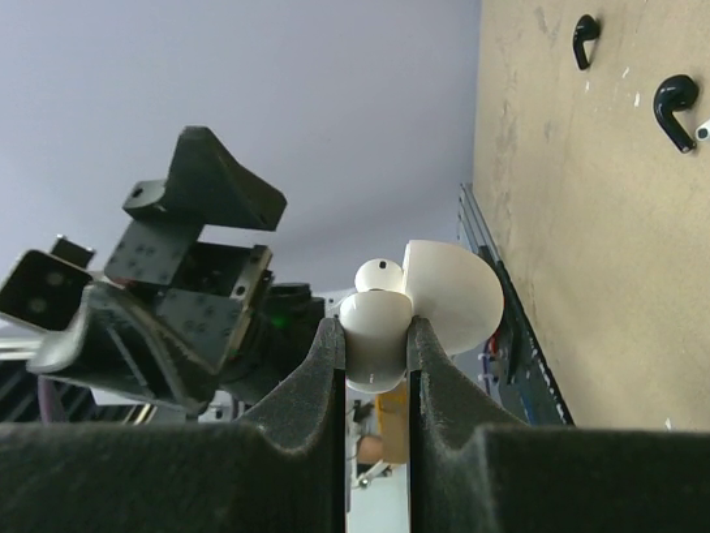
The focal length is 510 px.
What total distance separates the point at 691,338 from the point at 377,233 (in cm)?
67.2

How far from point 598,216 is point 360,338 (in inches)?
9.46

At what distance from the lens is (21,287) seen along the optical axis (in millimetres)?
298

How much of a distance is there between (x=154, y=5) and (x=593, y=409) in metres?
0.745

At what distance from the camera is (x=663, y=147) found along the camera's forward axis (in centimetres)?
23.5

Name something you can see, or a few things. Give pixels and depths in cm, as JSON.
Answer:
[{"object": "charging case", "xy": [374, 343], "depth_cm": 13.2}]

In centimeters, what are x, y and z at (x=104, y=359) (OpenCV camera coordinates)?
(-12.3, 4.5, 25.6)

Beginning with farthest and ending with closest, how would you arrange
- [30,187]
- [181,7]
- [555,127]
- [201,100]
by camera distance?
[30,187] → [201,100] → [181,7] → [555,127]

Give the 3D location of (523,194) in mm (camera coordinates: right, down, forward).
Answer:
(164, -70, 492)

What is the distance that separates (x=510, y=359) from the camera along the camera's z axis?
1.681 ft

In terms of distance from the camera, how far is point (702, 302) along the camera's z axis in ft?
0.681

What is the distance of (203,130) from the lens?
0.734 feet

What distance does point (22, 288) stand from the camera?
298 mm

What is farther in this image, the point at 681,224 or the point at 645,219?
the point at 645,219

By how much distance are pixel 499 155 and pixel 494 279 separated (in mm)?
472

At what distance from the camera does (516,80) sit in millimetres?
502

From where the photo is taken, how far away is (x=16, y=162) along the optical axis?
84.5 centimetres

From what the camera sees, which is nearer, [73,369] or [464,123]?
[73,369]
